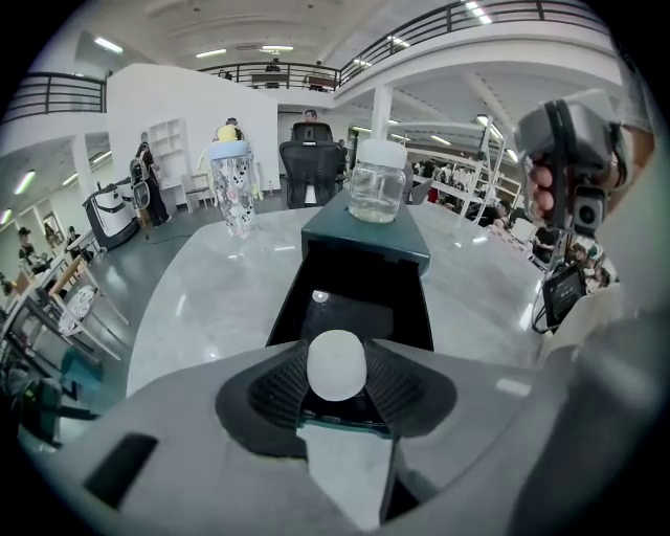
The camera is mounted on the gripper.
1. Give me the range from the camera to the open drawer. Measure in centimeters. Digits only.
22.7
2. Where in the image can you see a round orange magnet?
round orange magnet not found
